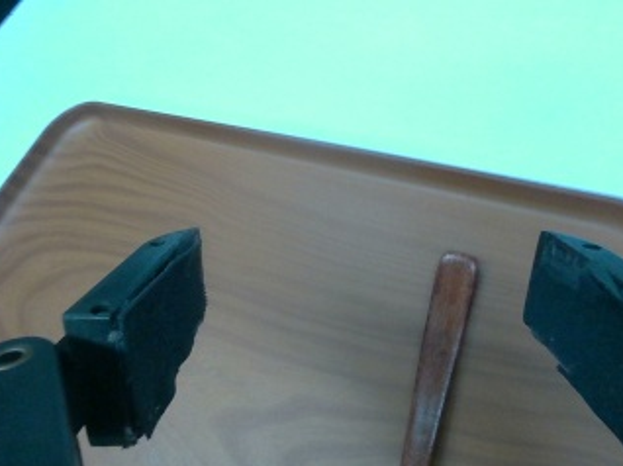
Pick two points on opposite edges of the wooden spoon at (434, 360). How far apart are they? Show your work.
True size ~ 1.3 cm
Endpoints: (420, 358), (453, 365)
Size in pixels = sqrt((453 - 420)**2 + (365 - 358)**2) = 34 px
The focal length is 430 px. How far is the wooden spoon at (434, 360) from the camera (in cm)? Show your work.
Distance = focal length * true size / size in pixels = 430 * 1.3 / 34 = 16.4 cm
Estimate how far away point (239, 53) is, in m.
0.299
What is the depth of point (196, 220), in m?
0.239
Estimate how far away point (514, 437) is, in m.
0.151
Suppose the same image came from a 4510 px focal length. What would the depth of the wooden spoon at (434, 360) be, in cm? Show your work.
Distance = focal length * true size / size in pixels = 4510 * 1.3 / 34 = 172.4 cm
